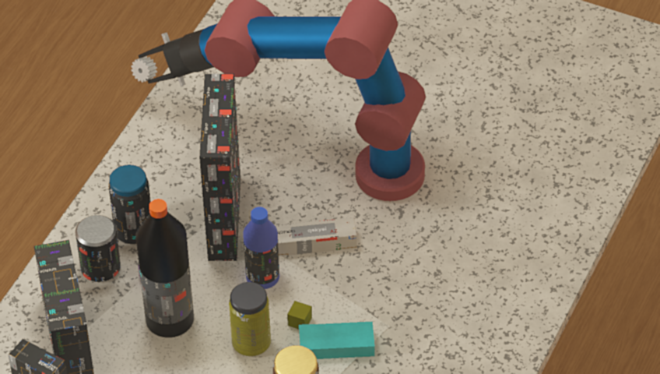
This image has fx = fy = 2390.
Distance of the spot at x=563, y=46 from the lens (meters)? Digits only. 4.74
Work out how far the jar at x=250, y=319 is from the camera's viewpoint. I need it in meters. Digits only. 4.15
Quick one: depth of the bottle at x=165, y=273 (meters)? Digits only. 4.13
What depth would a depth sensor at the camera report for the spot at x=393, y=84 (meters)? Digits only. 4.31
Tell me the distance between the camera and the box at x=64, y=306. I need it in meters. Digits only. 4.13
nearer the camera? the spot at x=577, y=347 or the spot at x=18, y=352 spot at x=18, y=352
What's the z-distance of the spot at x=147, y=289 from the camera (meters)? Digits only. 4.19
Depth reading at the spot at x=538, y=257 (meters)? Digits only. 4.38
